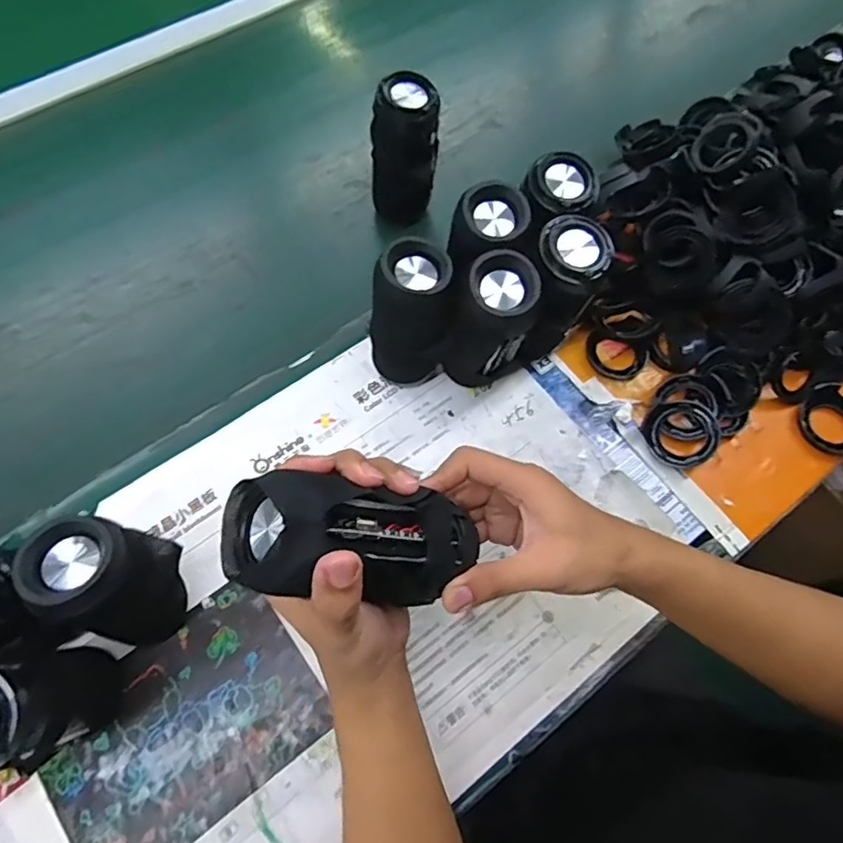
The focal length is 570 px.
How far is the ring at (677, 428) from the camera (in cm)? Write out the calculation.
Edge pixels: (641, 432), (720, 432)
True span ≈ 7.5 cm
Span in the image = 720 - 641 = 79 px
Depth = focal length · true span / span in the image = 570 · 7.5 / 79 = 54.1 cm
